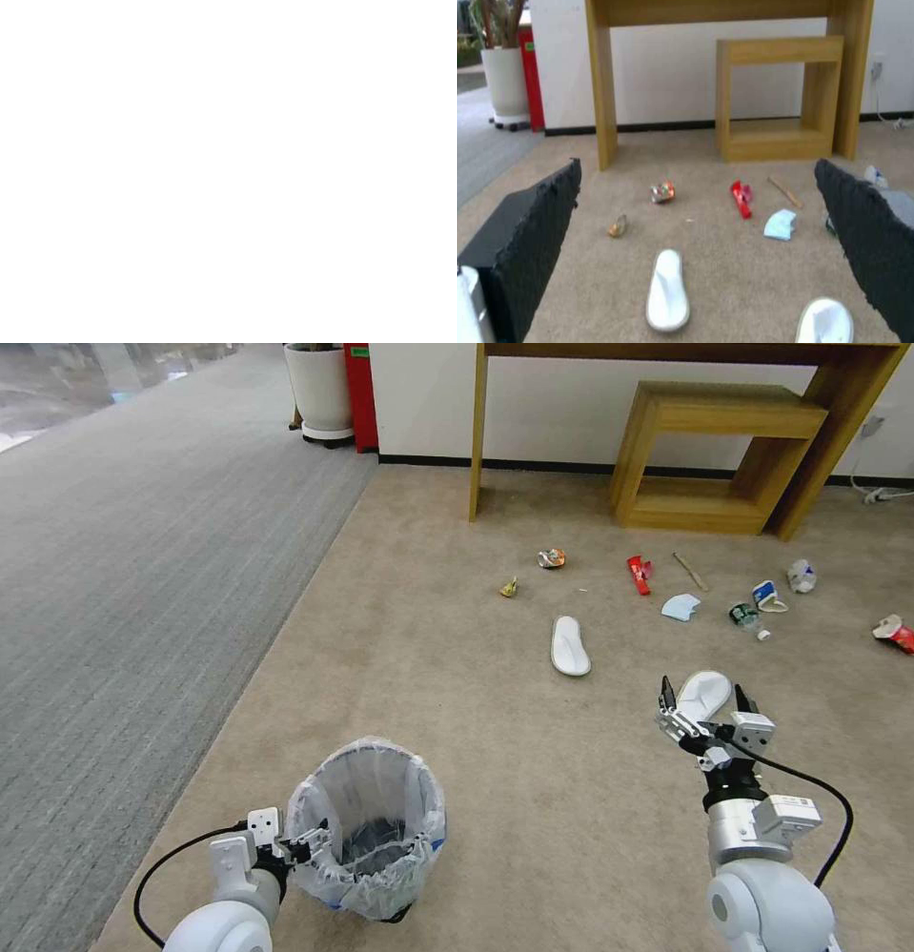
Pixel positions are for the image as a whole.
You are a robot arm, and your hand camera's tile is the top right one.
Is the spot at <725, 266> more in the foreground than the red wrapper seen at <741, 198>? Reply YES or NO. YES.
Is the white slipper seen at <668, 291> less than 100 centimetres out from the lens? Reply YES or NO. YES.
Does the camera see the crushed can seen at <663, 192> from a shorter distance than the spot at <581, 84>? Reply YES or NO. YES.
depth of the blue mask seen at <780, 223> 100.6 centimetres.
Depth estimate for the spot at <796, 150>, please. 155.4 centimetres.
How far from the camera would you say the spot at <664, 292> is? 73.5 centimetres.
